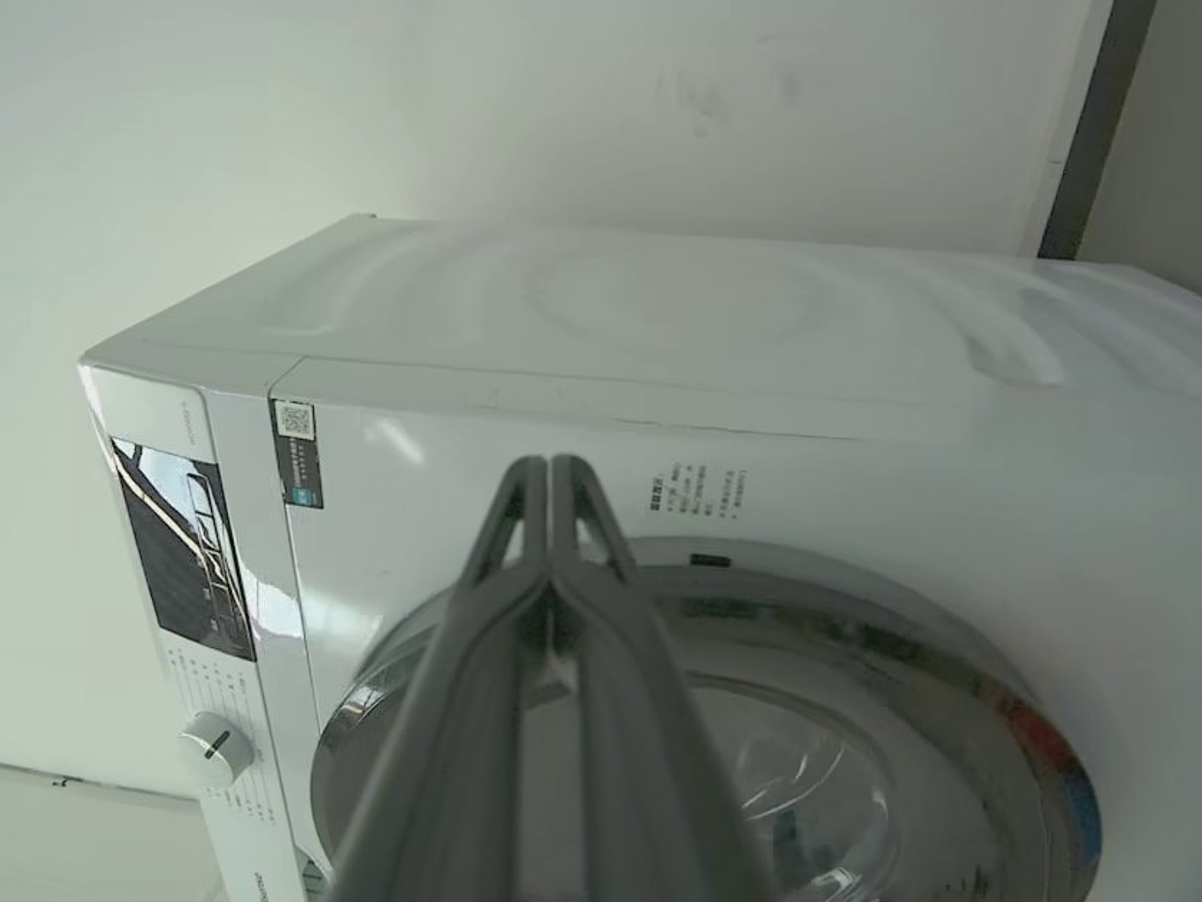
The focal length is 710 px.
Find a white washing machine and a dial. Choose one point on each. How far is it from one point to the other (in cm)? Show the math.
White washing machine: pixel (1043, 527), depth ~ 34.7 cm
Dial: pixel (215, 749), depth ~ 49.4 cm
Offset in the image plane ~ 50.8 cm
Depth offset = 49.4 - 34.7 = 14.7 cm
Total distance = sqrt(offset in the image plane**2 + depth offset**2) = sqrt(50.8**2 + 14.7**2) = 52.9 cm
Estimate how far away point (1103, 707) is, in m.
0.395
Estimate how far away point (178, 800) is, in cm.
151.7
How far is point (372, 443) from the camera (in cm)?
36.9
